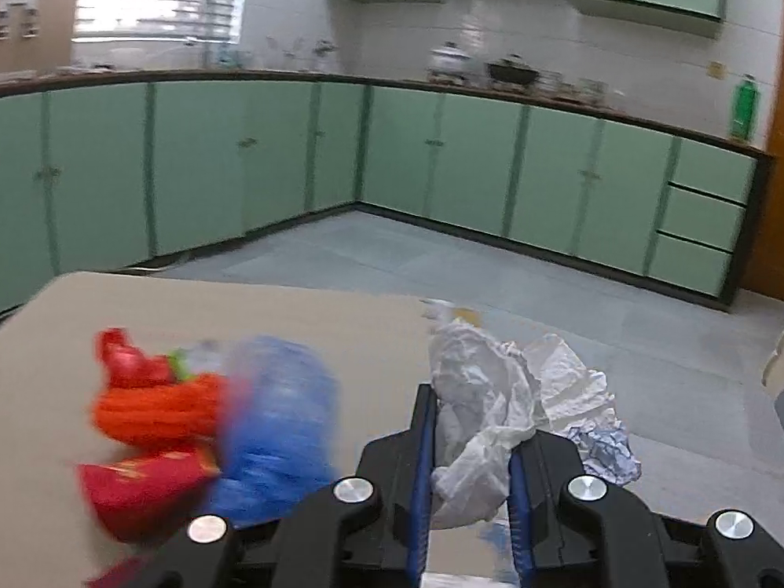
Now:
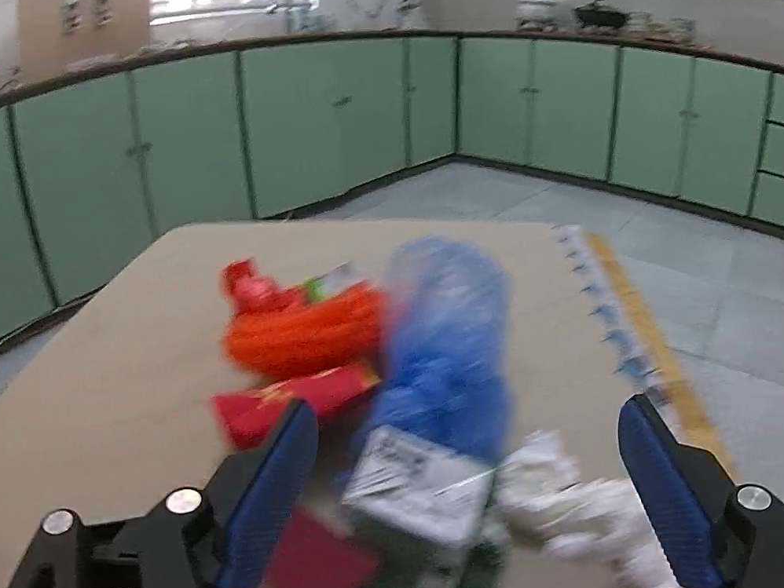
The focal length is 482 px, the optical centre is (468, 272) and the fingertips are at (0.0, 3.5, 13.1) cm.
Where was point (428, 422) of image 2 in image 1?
[260, 512]
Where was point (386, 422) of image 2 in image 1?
[221, 510]
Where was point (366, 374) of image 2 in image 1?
[208, 460]
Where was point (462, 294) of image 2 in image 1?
[295, 393]
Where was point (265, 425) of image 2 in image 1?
[121, 501]
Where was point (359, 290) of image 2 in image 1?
[207, 378]
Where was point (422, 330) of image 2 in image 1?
[256, 425]
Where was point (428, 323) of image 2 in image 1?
[262, 419]
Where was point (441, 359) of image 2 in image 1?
[272, 454]
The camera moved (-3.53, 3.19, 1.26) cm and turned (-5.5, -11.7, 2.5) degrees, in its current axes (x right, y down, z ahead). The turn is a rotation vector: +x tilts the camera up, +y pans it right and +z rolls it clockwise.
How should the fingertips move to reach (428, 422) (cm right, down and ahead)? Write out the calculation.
In image 1: (260, 512)
Lens distortion: too large to triangulate
Depth by eye ≈ 21.6 cm
Right of the camera ≈ -1.9 cm
Down from the camera ≈ 7.0 cm
Offset = (right, down, depth) − fingertips = (-1.9, 7.0, 21.6) − (0.0, 3.5, 13.1) = (-1.9, 3.5, 8.5) cm
Between the fingers? no
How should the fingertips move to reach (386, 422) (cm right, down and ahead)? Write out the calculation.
In image 1: (221, 510)
Lens distortion: too large to triangulate
Depth by eye ≈ 20.9 cm
Right of the camera ≈ -3.7 cm
Down from the camera ≈ 6.8 cm
Offset = (right, down, depth) − fingertips = (-3.7, 6.8, 20.9) − (0.0, 3.5, 13.1) = (-3.7, 3.3, 7.8) cm
Between the fingers? no
